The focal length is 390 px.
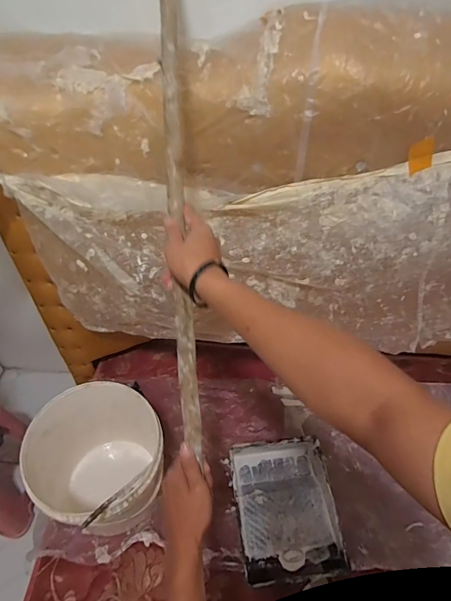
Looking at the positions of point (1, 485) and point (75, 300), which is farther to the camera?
point (1, 485)

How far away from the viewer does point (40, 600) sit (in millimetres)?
936

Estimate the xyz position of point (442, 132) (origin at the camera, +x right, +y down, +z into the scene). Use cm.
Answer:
(41.3, -32.0, 74.1)

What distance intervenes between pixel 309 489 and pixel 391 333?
511 millimetres

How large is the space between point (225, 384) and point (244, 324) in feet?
3.04

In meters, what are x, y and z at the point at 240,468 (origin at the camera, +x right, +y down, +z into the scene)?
(0.044, 0.502, 1.161)

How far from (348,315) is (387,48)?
57.7 cm

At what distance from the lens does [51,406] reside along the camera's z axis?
921 millimetres

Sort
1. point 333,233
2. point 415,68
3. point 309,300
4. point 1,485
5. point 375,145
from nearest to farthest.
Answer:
point 415,68
point 375,145
point 333,233
point 309,300
point 1,485

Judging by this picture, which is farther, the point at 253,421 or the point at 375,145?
the point at 253,421

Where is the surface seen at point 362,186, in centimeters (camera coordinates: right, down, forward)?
(28.3, -23.6, 80.2)

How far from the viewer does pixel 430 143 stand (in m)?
0.76

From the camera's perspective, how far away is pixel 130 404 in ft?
3.66

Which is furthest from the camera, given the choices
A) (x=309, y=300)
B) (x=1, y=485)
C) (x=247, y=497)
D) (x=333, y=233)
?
(x=1, y=485)

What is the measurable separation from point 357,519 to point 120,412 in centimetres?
70.9

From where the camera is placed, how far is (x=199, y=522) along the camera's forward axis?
484 mm

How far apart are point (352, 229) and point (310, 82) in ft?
1.01

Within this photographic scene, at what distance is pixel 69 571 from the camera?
981mm

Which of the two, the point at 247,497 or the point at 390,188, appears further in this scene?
the point at 247,497

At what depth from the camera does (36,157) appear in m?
0.76

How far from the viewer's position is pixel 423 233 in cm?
83.7

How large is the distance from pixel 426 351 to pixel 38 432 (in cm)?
128.3

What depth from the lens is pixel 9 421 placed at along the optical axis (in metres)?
1.28
